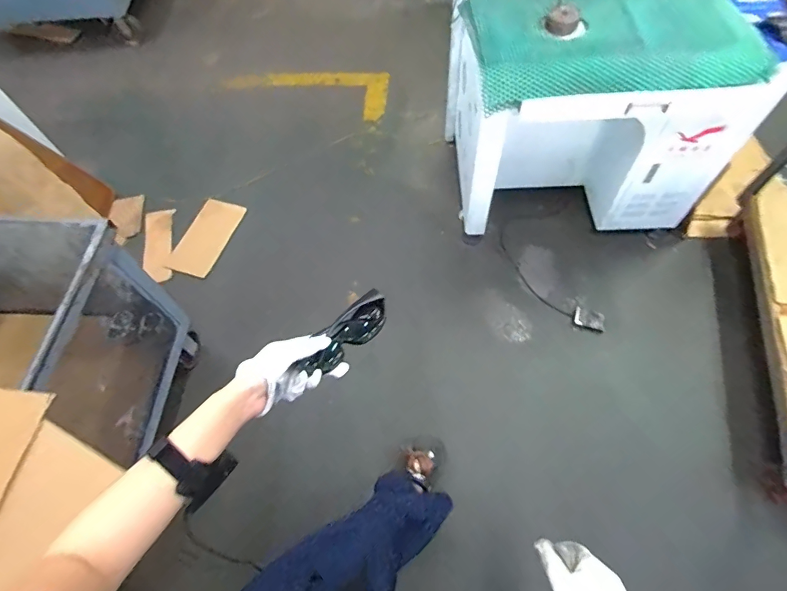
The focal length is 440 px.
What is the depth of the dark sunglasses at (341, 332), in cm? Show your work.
Edge pixels: (290, 369), (383, 295)
True span ≈ 15.7 cm
Span in pixels = √((383 - 290)² + (369 - 295)²) = 119 px
Distance = focal length · true span / span in pixels = 440 · 15.7 / 119 = 58.1 cm
